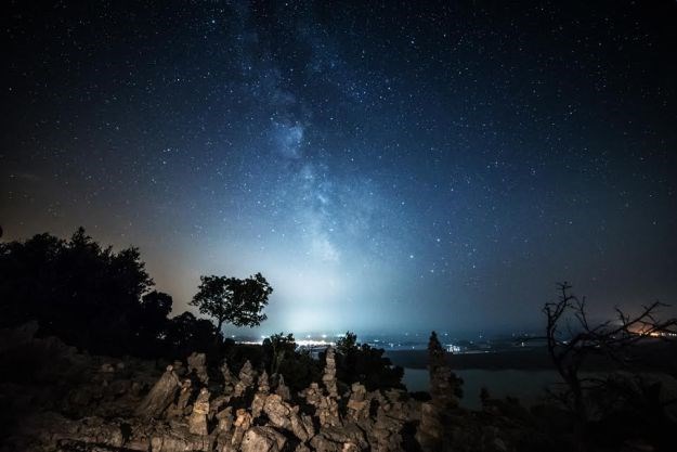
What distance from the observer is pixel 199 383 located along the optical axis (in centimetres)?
2138

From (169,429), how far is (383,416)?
45.9 ft

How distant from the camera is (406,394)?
3080 centimetres

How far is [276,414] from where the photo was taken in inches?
698

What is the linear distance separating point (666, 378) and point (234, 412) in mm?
40564

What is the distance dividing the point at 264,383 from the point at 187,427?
7114mm

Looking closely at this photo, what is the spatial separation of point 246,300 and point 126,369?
2734 centimetres

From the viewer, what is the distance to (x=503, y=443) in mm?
14992

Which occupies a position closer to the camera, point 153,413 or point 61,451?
point 61,451

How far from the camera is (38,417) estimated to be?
532 inches

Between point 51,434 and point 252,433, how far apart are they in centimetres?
830

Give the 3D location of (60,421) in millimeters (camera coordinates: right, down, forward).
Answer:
(-12485, 8744, 13617)

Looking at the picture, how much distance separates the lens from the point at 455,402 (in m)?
20.5

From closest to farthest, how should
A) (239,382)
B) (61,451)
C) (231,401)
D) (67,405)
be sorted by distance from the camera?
(61,451), (67,405), (231,401), (239,382)

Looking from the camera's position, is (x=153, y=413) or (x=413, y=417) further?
(x=413, y=417)

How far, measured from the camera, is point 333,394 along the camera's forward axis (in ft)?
81.0

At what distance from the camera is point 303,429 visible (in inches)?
687

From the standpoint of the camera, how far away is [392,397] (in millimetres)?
27672

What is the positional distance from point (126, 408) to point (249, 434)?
22.9ft

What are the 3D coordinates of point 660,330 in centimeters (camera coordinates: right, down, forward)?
(703, 227, 663)

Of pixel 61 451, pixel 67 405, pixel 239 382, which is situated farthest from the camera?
pixel 239 382

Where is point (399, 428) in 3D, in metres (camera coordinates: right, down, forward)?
(4.06, 13.55, 20.31)

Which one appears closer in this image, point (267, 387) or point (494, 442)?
point (494, 442)
